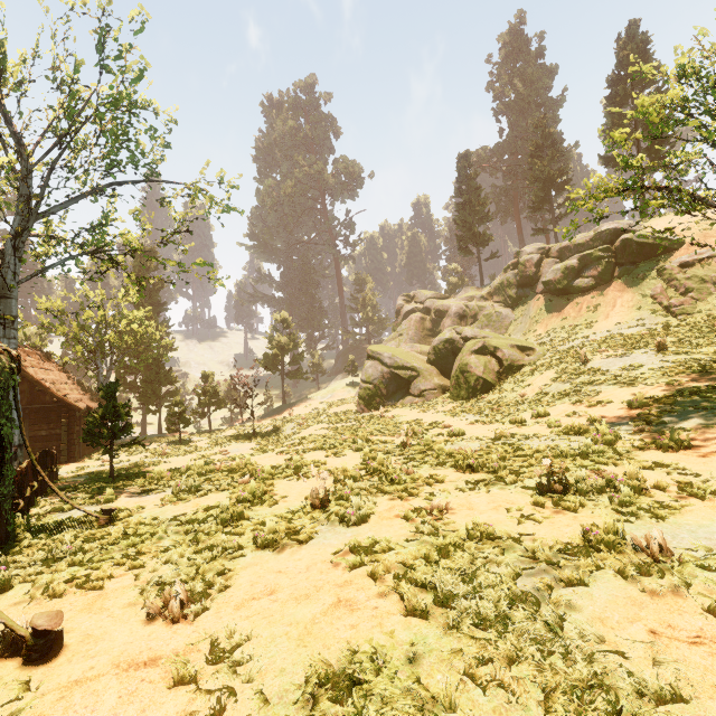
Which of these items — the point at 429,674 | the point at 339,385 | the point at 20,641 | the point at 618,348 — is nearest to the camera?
the point at 429,674

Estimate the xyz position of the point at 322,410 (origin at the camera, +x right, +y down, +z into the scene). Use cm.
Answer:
(-325, 479, 3297)

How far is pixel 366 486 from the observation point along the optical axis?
26.7 ft

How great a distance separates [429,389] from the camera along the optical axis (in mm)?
24406

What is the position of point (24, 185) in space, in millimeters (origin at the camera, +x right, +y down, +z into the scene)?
(-11442, -5922, 12266)

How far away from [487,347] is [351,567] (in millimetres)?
19749

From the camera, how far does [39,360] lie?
25938mm

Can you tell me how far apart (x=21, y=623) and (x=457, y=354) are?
24.4m

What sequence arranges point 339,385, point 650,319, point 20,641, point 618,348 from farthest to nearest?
point 339,385 → point 650,319 → point 618,348 → point 20,641

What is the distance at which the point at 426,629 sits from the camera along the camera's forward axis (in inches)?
136

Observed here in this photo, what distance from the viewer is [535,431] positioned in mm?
11477

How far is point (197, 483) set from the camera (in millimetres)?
9320

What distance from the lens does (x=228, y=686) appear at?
3.09 m

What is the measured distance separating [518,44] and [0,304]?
71.5 meters

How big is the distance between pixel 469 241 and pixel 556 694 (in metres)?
44.2

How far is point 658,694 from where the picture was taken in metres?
2.52

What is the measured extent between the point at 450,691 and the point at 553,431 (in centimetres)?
964

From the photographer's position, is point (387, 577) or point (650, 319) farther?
point (650, 319)

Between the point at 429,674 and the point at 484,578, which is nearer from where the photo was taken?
the point at 429,674

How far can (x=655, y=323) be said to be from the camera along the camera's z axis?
20.0m

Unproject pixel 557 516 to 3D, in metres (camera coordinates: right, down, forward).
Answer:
(3.12, 2.47, 5.59)

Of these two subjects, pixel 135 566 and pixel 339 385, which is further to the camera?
pixel 339 385

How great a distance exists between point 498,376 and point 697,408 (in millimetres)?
11917
